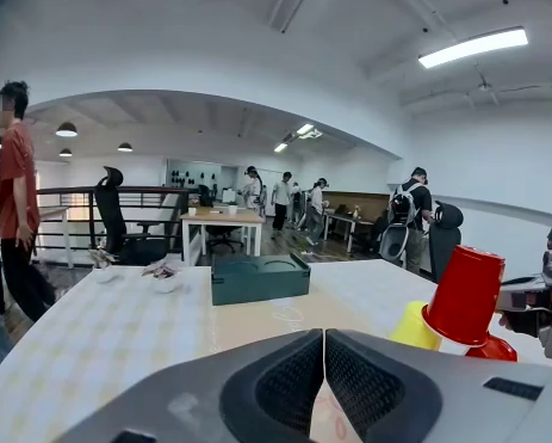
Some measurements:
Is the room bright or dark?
Bright
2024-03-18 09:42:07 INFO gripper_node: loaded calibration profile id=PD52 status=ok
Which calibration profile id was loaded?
Profile PD52
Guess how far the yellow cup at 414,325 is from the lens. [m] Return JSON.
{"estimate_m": 0.124}
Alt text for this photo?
A robot gripper faces a table with a green box and colourful cups in a busy, white-walled workspace.
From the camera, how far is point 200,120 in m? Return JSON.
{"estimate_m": 4.784}
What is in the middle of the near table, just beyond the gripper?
It is a dark green box.
